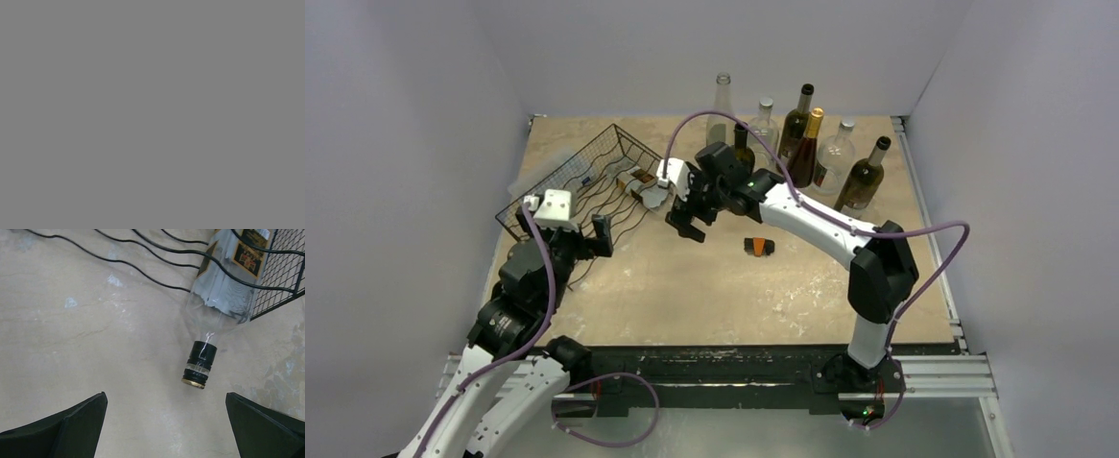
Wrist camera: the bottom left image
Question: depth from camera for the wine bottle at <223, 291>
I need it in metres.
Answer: 0.23

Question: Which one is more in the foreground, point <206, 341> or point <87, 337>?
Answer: point <206, 341>

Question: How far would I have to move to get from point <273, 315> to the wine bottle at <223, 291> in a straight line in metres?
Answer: 0.14

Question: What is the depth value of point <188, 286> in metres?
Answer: 0.31

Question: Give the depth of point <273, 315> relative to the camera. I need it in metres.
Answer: 0.31

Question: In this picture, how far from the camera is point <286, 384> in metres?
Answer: 0.30

